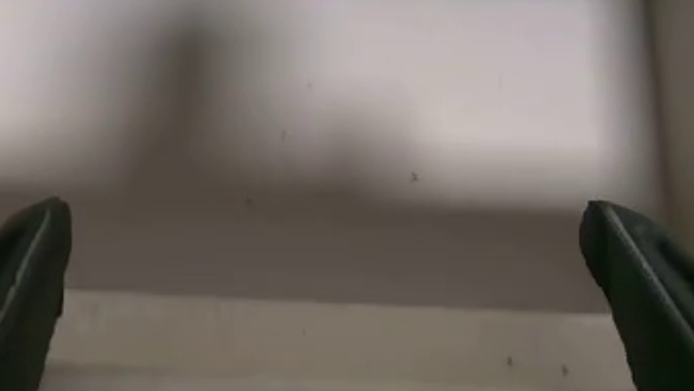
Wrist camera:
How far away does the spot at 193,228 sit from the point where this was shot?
Approximately 292 millimetres
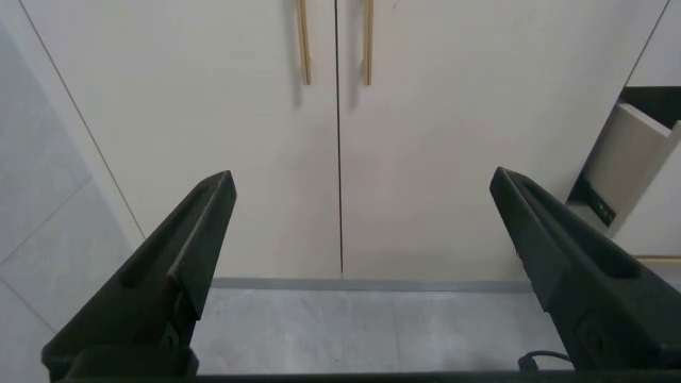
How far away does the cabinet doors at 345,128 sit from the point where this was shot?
Approximately 537 millimetres
